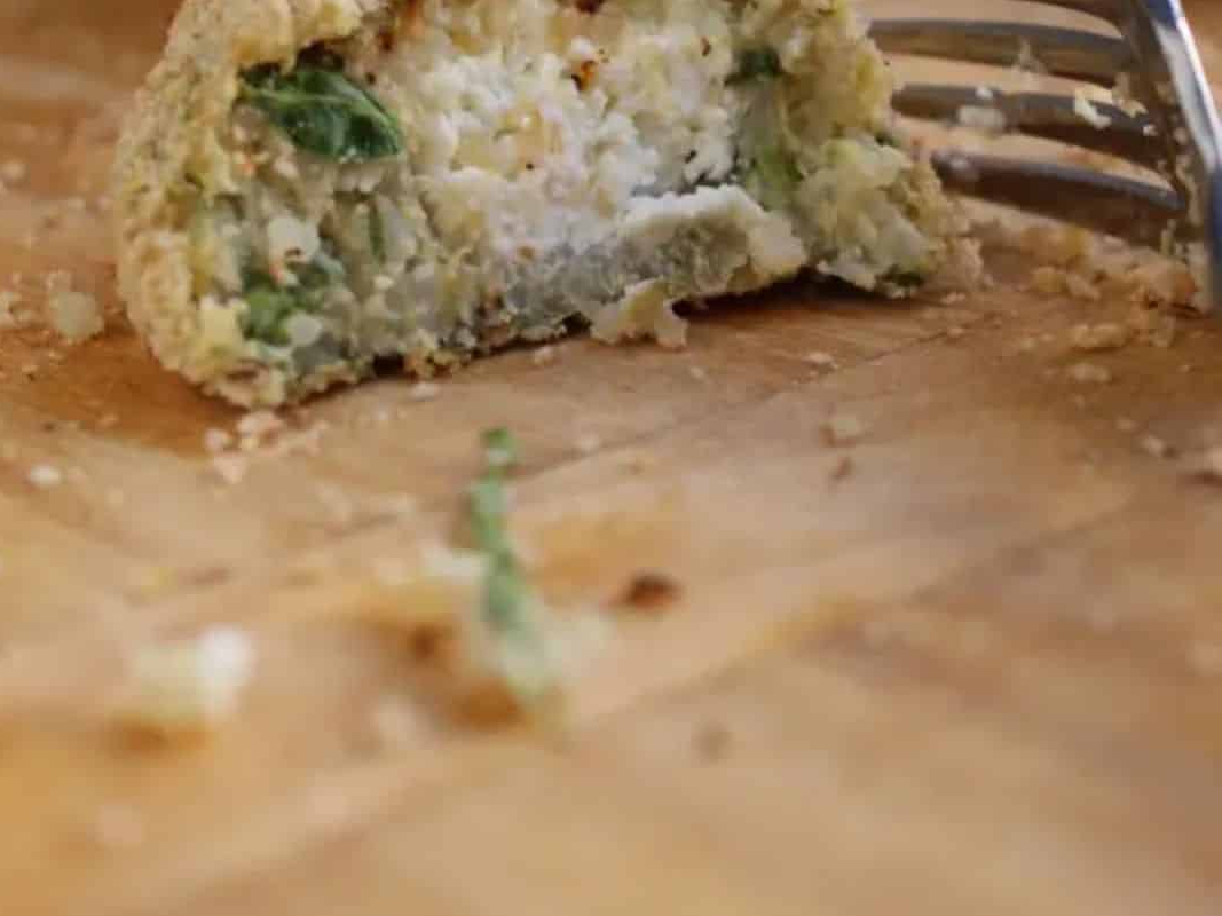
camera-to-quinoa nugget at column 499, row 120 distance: 308 millimeters
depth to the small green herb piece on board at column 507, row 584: 265 millimeters
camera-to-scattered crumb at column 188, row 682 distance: 252 millimeters
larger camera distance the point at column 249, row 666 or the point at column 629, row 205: The point at column 629, row 205
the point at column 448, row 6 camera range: 307 millimeters
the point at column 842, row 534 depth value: 274 millimeters
